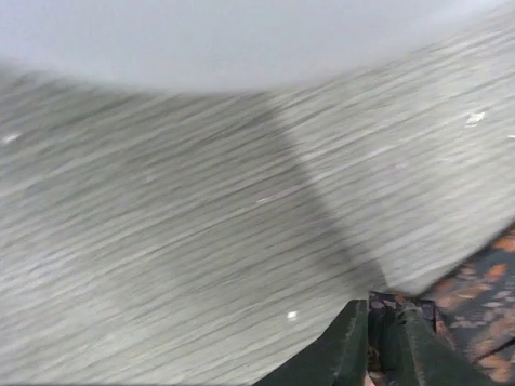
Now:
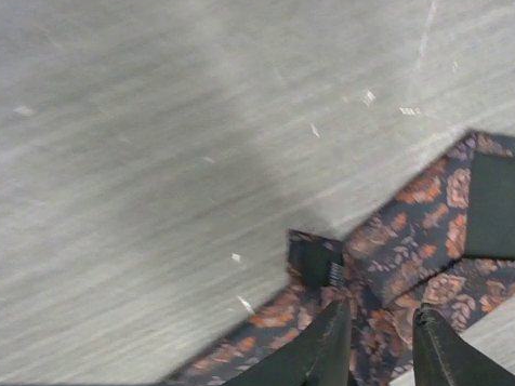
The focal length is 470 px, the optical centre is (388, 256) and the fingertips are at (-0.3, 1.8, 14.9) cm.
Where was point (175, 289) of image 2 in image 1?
[216, 352]
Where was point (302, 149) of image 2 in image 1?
[382, 187]
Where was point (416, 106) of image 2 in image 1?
out of view
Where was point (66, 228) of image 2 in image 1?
[79, 287]
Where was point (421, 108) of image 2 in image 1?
out of view
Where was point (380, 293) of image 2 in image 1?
[462, 352]
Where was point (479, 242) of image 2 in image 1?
out of view
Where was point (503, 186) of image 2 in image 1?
out of view
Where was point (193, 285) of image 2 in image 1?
[238, 347]
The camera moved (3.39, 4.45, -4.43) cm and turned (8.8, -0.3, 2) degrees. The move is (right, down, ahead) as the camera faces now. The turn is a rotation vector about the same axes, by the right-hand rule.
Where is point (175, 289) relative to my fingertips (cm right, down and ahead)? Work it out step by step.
In image 1: (216, 352)
Lens distortion: small
With the camera's turn undone = (216, 352) rotated by (-8.8, 0.3, -2) degrees = (216, 436)
Shift in y = 436 − 289 = 147 px
Pixels from centre = 436 − 256 = 180 px
Depth = (focal length × move down − pixels from centre × move ahead) / shift = (470 × 4.45 − 180 × (-4.43)) / 147 = (2091.5 − (-797.4)) / 147 = 2888.9 / 147 = 19.7 cm
Right of the camera = (x − centre x) × depth / focal length = (175 − 388) × 19.7 / 470 = -8.9 cm
Down from the camera = (y − centre y) × depth / focal length = (289 − 256) × 19.7 / 470 = 1.4 cm
From the fingertips = (right, down, depth) − fingertips = (-8.9, 1.4, 19.7) − (-0.3, 1.8, 14.9) = (-8.6, -0.4, 4.8) cm
Would closing now pinch that exact spot? no
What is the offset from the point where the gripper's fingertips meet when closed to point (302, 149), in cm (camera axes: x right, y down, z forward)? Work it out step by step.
In image 1: (382, 187)
Lens distortion: small
With the camera's turn undone = (382, 187) rotated by (-8.8, 0.3, -2) degrees = (383, 260)
Shift in y = 260 − 149 = 111 px
Pixels from centre = 260 − 256 = 4 px
Depth = (focal length × move down − pixels from centre × move ahead) / shift = (470 × 4.45 − 4 × (-4.43)) / 111 = (2091.5 − (-17.72)) / 111 = 2109.22 / 111 = 19.0 cm
Right of the camera = (x − centre x) × depth / focal length = (302 − 388) × 19.0 / 470 = -3.5 cm
Down from the camera = (y − centre y) × depth / focal length = (149 − 256) × 19.0 / 470 = -4.3 cm
From the fingertips = (right, down, depth) − fingertips = (-3.5, -4.3, 19.0) − (-0.3, 1.8, 14.9) = (-3.2, -6.1, 4.1) cm
Would closing now pinch that exact spot? no
